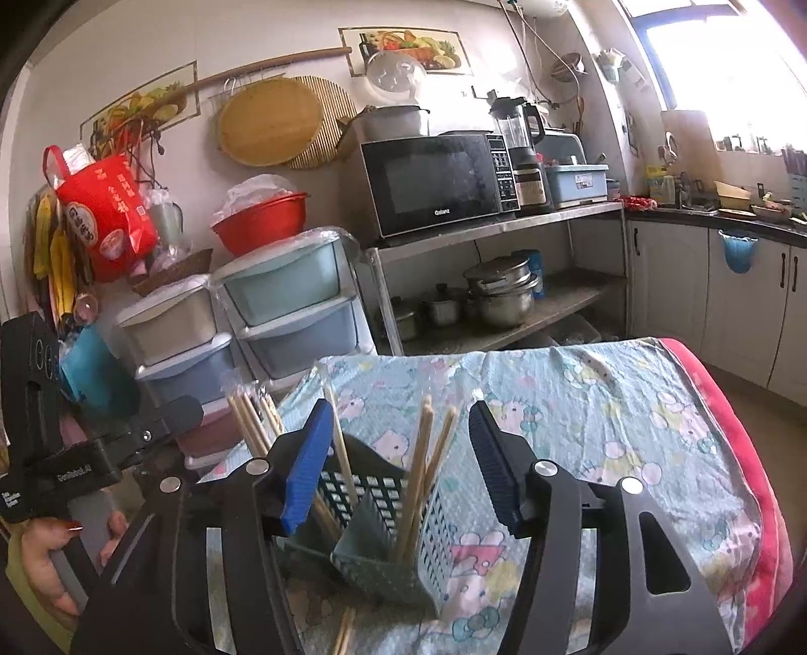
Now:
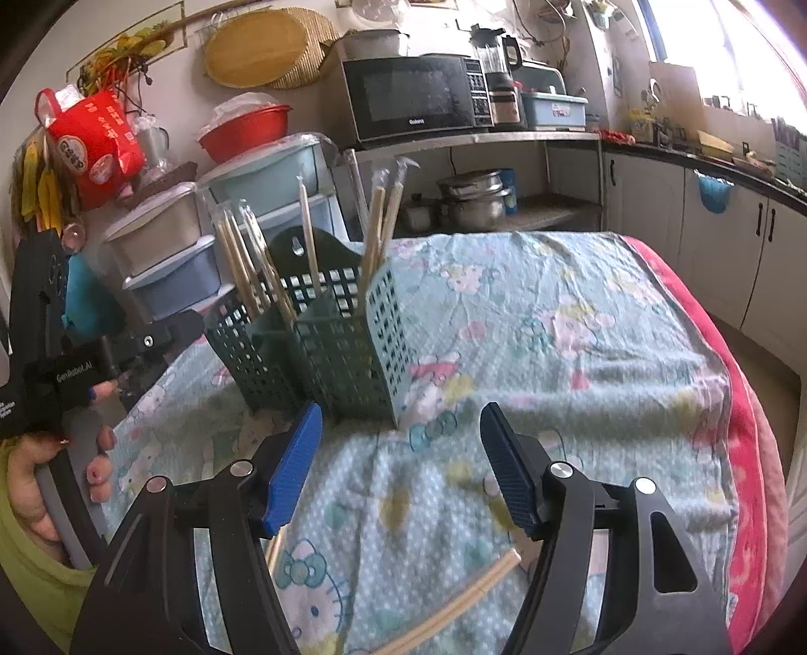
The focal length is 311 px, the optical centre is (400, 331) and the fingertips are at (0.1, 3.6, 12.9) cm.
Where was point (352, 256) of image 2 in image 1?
[394, 470]
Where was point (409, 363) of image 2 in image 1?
[451, 544]
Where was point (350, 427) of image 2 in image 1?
[392, 614]
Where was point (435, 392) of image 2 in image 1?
[478, 583]
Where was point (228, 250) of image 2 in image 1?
[242, 425]
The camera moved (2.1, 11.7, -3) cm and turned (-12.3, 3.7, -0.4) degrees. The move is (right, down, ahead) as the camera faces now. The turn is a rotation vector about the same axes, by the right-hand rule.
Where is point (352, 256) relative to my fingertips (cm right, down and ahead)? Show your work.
In image 1: (394, 470)
Lens distortion: too large to triangulate
Depth by eye ~ 25.6 cm
Right of the camera ~ -4.1 cm
Down from the camera ~ -6.4 cm
From the fingertips = (right, down, depth) - fingertips = (-4.1, -6.4, 25.6) - (0.1, 3.6, 12.9) = (-4.2, -10.0, 12.7) cm
Would closing now pinch that exact spot? no
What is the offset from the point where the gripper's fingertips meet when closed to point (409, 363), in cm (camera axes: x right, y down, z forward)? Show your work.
In image 1: (451, 544)
Lens distortion: too large to triangulate
Depth by eye ~ 30.0 cm
Right of the camera = (x - centre x) * depth / focal length = (409 - 400) * 30.0 / 311 = 0.9 cm
Down from the camera = (y - centre y) * depth / focal length = (363 - 331) * 30.0 / 311 = 3.1 cm
From the fingertips = (right, down, depth) - fingertips = (0.9, 3.1, 30.0) - (0.1, 3.6, 12.9) = (0.8, -0.5, 17.1) cm
Would closing now pinch that exact spot? no
